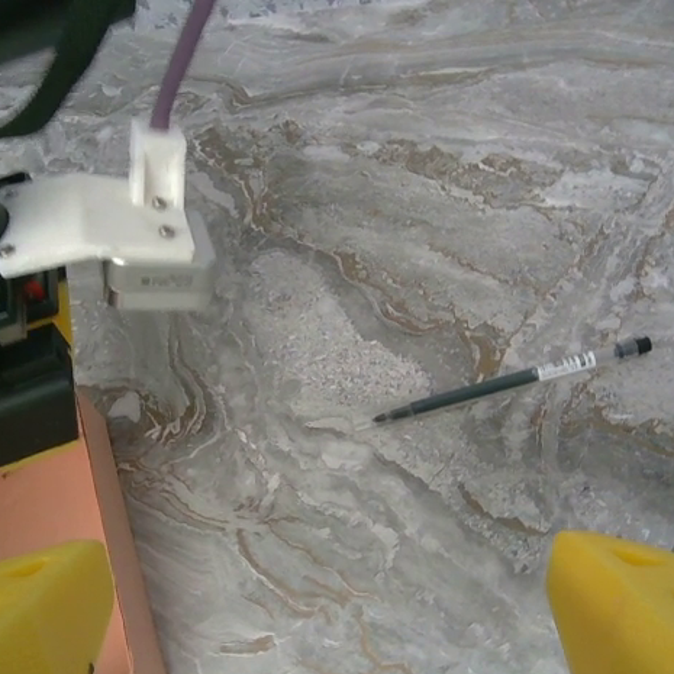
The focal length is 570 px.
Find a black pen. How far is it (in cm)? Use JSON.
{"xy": [637, 347], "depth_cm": 25.6}
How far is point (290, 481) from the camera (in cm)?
27.2
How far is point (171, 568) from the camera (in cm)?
26.4
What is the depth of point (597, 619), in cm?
7.9
